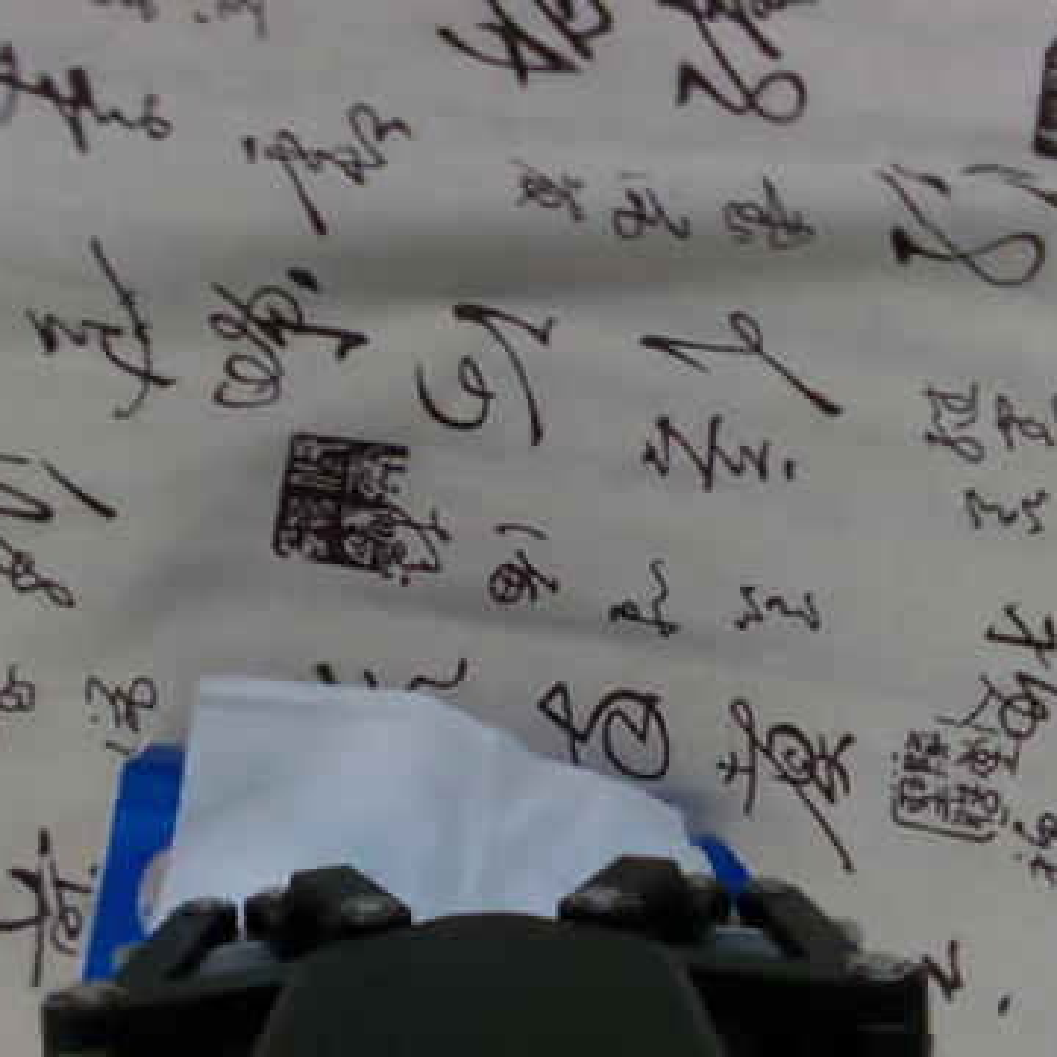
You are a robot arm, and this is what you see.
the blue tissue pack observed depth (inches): 10.6
